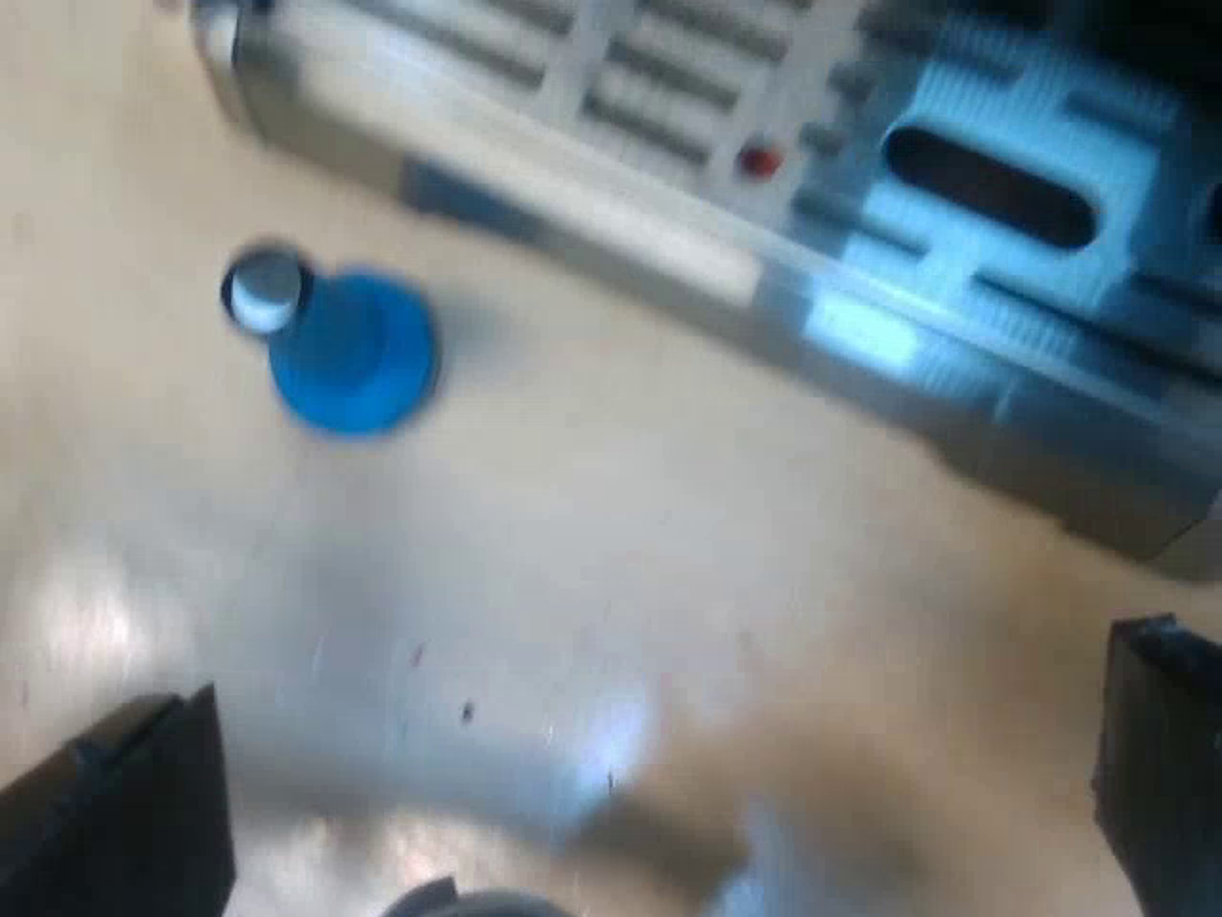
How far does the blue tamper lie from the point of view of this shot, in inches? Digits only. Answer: 12.9
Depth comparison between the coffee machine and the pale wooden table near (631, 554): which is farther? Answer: pale wooden table
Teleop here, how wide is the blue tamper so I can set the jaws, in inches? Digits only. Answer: 2.0
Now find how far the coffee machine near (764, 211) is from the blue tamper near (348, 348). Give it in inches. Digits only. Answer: 4.8
